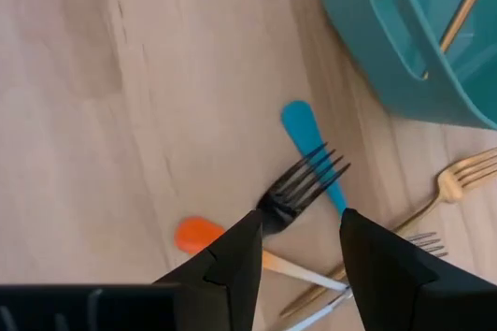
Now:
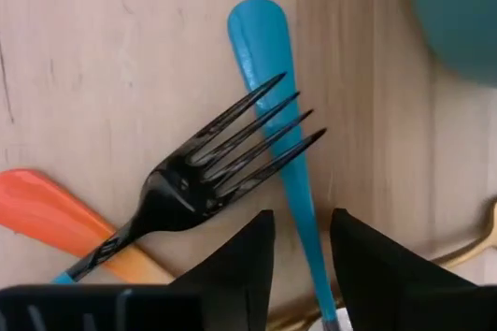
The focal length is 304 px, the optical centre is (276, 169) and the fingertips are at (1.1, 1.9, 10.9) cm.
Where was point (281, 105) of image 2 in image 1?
[320, 157]
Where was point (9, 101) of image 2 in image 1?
[174, 184]
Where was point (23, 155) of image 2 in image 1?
[186, 210]
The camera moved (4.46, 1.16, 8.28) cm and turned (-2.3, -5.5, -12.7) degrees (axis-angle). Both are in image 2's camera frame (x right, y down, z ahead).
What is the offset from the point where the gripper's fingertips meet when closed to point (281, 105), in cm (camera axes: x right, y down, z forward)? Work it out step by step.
Same point in image 1: (320, 157)
Lens distortion: small
Without the rotation = (320, 157) rotated by (2.3, 5.5, 12.7) degrees = (353, 158)
Disparity in x = 353 - 281 = 72 px
Pixels from centre = 353 - 276 = 77 px
Depth = (focal length * move right - pixels from centre * move ahead) / disparity = (304 * 4.46 - 77 * 8.28) / 72 = (1355.84 - 637.56) / 72 = 718.28 / 72 = 10.0 cm
Right of the camera = (x - centre x) * depth / focal length = (281 - 276) * 10.0 / 304 = 0.2 cm
Down from the camera = (y - centre y) * depth / focal length = (105 - 169) * 10.0 / 304 = -2.1 cm
Offset = (right, down, depth) - fingertips = (0.2, -2.1, 10.0) - (1.1, 1.9, 10.9) = (-0.9, -4.0, -0.9) cm
If I closed now, would that point be between the fingertips? no
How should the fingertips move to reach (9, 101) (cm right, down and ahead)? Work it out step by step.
Same point in image 1: (174, 184)
Lens distortion: small
Without the rotation = (174, 184) rotated by (2.3, 5.5, 12.7) degrees = (206, 153)
Disparity in x = 206 - 9 = 197 px
Pixels from centre = 206 - 276 = -70 px
Depth = (focal length * move right - pixels from centre * move ahead) / disparity = (304 * 4.46 - (-70) * 8.28) / 197 = (1355.84 - (-579.6)) / 197 = 1935.44 / 197 = 9.8 cm
Right of the camera = (x - centre x) * depth / focal length = (9 - 276) * 9.8 / 304 = -8.6 cm
Down from the camera = (y - centre y) * depth / focal length = (101 - 169) * 9.8 / 304 = -2.2 cm
Offset = (right, down, depth) - fingertips = (-8.6, -2.2, 9.8) - (1.1, 1.9, 10.9) = (-9.7, -4.1, -1.1) cm
If I closed now, would that point be between the fingertips? no
